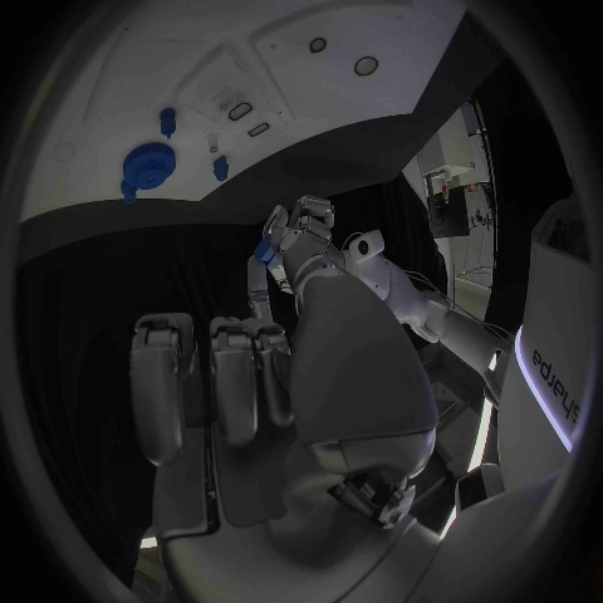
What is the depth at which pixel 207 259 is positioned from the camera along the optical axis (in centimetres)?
71.1

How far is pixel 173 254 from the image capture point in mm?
591

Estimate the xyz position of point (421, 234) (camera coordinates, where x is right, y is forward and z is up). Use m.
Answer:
(0.995, 1.094, 0.422)

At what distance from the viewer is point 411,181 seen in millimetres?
1029

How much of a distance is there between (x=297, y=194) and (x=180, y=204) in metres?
0.34

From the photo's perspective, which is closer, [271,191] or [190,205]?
[190,205]

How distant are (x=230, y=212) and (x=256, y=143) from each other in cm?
32.8

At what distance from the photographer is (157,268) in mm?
538

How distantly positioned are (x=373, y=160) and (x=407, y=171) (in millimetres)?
1137

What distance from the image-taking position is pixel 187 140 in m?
0.13

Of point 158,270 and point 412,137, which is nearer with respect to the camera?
point 412,137

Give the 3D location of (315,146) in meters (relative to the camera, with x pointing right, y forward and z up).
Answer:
(0.031, 0.235, 0.204)

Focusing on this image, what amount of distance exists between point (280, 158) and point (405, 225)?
1184 millimetres

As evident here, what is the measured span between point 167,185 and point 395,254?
50.95 inches

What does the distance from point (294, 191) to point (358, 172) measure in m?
0.19

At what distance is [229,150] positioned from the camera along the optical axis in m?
0.18

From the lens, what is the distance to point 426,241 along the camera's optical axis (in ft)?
3.65

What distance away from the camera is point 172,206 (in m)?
0.26

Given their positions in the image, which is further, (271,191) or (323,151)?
(271,191)

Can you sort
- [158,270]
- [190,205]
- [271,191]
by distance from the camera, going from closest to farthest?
[190,205] < [271,191] < [158,270]

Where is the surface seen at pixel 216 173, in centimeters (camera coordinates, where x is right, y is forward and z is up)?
(-11.2, 19.4, 14.1)

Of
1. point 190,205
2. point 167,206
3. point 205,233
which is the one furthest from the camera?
point 205,233

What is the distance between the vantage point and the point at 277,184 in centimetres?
36.6
